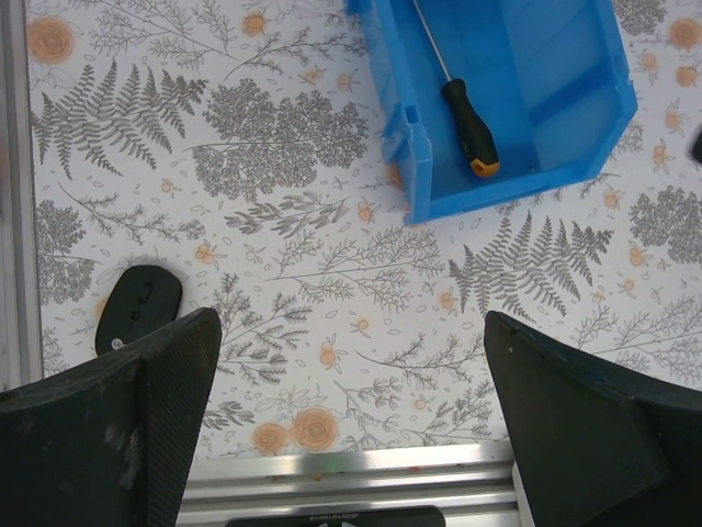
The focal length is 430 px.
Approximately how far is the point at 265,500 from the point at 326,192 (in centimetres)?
28.0

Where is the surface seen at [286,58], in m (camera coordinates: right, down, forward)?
(-0.053, -0.183, 0.380)

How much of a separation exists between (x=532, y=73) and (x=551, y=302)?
0.204 meters

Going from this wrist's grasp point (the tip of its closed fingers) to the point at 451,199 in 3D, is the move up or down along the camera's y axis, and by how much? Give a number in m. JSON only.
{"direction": "up", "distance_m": 0.069}

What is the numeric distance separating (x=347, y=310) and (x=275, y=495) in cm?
17.9

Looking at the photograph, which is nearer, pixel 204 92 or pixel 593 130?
pixel 593 130

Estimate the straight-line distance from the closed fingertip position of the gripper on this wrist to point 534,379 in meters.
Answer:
0.062

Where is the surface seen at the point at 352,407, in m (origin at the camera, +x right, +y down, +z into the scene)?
(0.006, 0.129, 0.386)

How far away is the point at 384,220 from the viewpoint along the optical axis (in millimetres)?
385

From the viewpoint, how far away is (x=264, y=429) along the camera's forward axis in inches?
15.05

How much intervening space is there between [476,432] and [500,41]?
35.7 cm

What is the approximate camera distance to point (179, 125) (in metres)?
0.376

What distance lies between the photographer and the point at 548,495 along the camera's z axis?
0.103m

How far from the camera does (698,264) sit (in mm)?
400

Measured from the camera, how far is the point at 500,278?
39.1cm

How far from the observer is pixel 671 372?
15.74 inches

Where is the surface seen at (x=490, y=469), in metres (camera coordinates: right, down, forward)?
(0.133, 0.189, 0.394)

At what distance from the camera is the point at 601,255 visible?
39.5cm

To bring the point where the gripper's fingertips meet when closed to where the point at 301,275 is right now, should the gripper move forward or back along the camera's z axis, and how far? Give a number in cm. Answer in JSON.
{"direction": "forward", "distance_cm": 23.3}

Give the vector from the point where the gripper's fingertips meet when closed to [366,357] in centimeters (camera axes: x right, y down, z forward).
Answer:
(1.7, 6.5, 23.7)

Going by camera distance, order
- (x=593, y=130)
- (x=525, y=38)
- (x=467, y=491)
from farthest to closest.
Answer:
(x=467, y=491) → (x=525, y=38) → (x=593, y=130)

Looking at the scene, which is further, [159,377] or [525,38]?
[525,38]

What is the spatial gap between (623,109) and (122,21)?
0.405 metres

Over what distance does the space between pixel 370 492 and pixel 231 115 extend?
36.1 cm

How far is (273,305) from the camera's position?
38.1cm

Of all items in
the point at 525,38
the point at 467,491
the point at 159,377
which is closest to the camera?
the point at 159,377

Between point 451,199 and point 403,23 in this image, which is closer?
point 451,199
